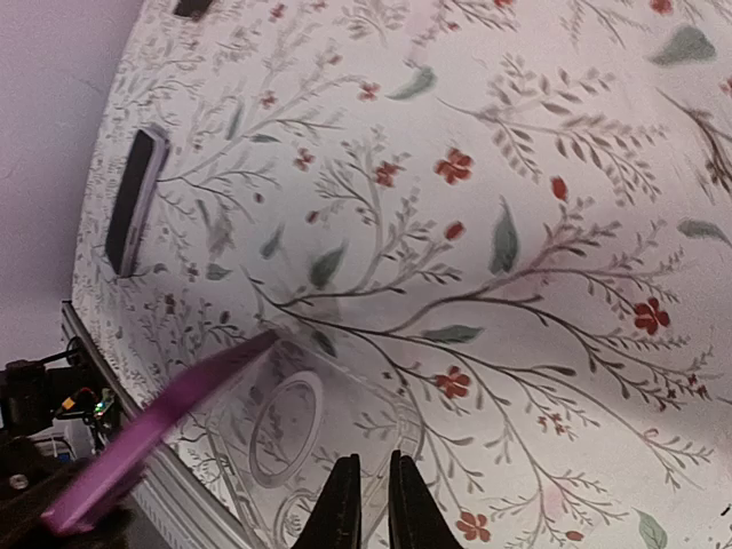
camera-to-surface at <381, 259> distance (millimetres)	186
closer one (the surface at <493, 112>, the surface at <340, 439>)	surface at <493, 112>
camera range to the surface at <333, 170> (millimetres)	205
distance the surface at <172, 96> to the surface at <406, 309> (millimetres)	319
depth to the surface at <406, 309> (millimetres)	178
